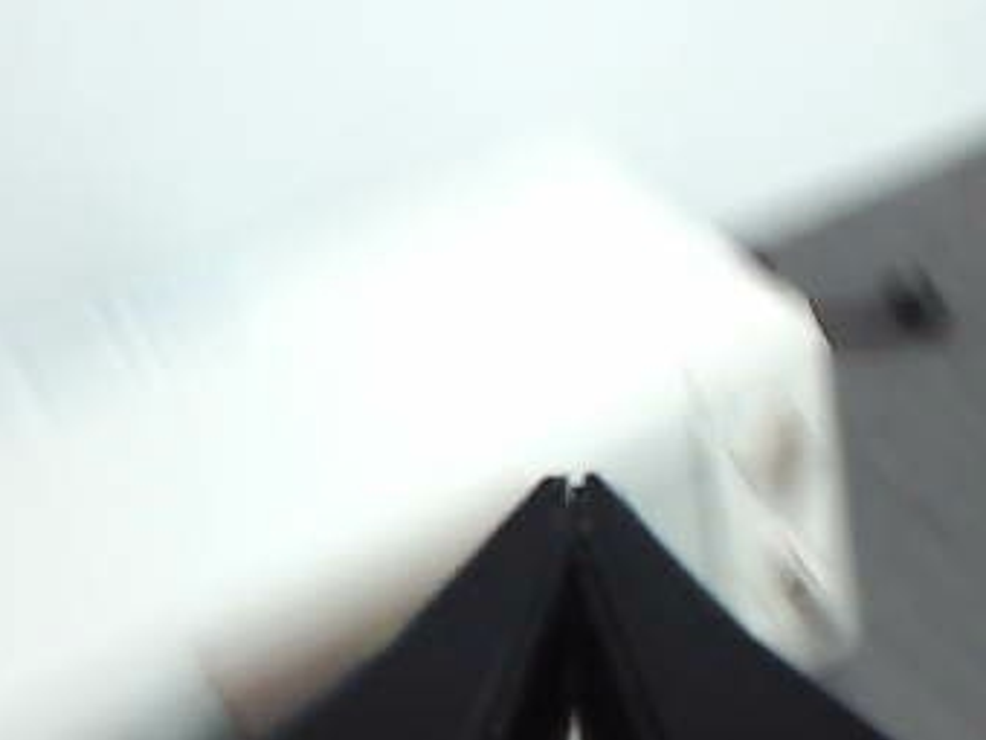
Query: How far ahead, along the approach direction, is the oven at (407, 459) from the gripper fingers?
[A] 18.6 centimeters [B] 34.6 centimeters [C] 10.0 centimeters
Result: [B] 34.6 centimeters
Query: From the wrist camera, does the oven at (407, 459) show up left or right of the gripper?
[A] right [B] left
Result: [B] left
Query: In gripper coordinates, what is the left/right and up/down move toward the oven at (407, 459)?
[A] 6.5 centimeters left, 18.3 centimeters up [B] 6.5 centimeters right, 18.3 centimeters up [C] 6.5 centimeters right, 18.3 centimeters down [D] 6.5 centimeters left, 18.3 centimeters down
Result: [D] 6.5 centimeters left, 18.3 centimeters down
